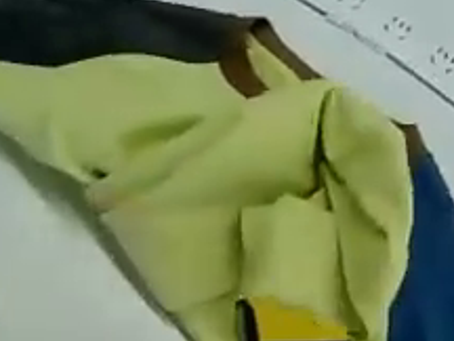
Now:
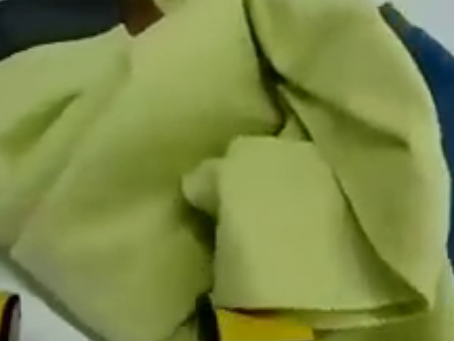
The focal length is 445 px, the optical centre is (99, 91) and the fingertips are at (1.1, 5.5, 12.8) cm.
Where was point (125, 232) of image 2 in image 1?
[196, 226]
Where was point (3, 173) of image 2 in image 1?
[119, 158]
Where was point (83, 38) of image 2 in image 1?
[180, 62]
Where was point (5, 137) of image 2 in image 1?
[132, 134]
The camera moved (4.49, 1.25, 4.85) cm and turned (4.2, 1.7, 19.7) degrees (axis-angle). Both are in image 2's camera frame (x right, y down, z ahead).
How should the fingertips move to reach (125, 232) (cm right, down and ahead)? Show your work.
Match in image 1: (196, 226)
Lens distortion: too large to triangulate
Depth ≈ 12.2 cm
Right of the camera = (x - centre x) * depth / focal length = (125 - 99) * 12.2 / 445 = 0.7 cm
Down from the camera = (y - centre y) * depth / focal length = (232 - 91) * 12.2 / 445 = 3.9 cm
Offset = (right, down, depth) - fingertips = (0.7, 3.9, 12.2) - (1.1, 5.5, 12.8) = (-0.4, -1.6, -0.6) cm
If I closed now, would that point be between the fingertips? maybe
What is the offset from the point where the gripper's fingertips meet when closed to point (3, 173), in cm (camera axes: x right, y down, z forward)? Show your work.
Match in image 1: (119, 158)
Lens distortion: small
Without the rotation = (119, 158) rotated by (-4.2, -1.7, -19.7) degrees = (133, 182)
Shift in x = 133 - 3 = 130 px
Pixels from centre = 133 - 99 = 34 px
Depth = (focal length * move right - pixels from centre * move ahead) / shift = (445 * 4.49 - 34 * 4.85) / 130 = (1998.05 - 164.9) / 130 = 1833.15 / 130 = 14.1 cm
Right of the camera ≈ -3.2 cm
Down from the camera ≈ 2.7 cm
Offset = (right, down, depth) - fingertips = (-3.2, 2.7, 14.1) - (1.1, 5.5, 12.8) = (-4.3, -2.8, 1.3) cm
If I closed now, would that point be between the fingertips? no
